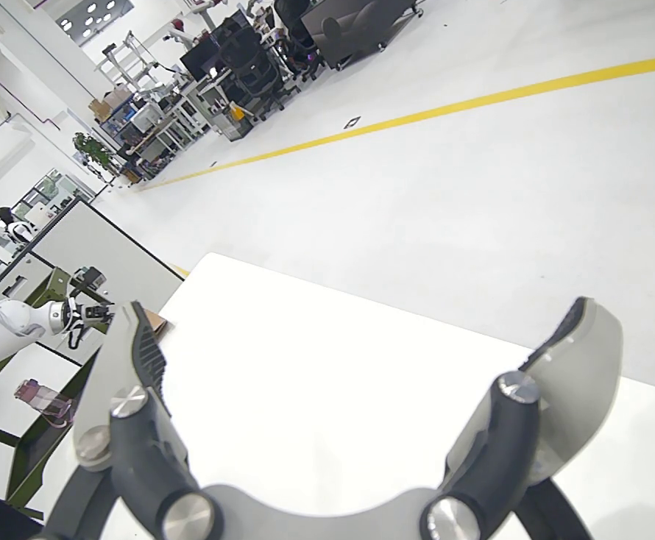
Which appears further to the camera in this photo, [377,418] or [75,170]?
[75,170]

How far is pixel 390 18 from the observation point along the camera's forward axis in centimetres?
303.2

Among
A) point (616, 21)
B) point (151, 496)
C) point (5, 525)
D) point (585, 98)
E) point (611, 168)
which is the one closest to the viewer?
point (151, 496)

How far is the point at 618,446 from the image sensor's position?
0.209m

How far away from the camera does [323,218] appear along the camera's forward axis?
2.022 meters

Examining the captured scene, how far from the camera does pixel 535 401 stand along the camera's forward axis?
0.225 feet

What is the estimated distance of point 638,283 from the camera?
0.819 metres

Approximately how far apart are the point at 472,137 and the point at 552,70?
52.3 centimetres

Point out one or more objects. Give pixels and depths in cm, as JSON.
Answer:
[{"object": "bare counter", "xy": [331, 386], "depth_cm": 39.0}]

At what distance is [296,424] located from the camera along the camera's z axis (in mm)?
386

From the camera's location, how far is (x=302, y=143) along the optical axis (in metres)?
2.991

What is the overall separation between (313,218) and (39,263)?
1.368m

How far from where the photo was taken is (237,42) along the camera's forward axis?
3.476m

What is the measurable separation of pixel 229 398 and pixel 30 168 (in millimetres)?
7907

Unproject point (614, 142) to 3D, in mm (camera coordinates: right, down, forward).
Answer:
(990, -445, 1139)

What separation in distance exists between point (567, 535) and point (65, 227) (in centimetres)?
208.3

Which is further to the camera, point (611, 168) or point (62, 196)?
point (62, 196)

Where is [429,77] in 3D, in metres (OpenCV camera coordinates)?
(0.701, -1.349, 2.416)
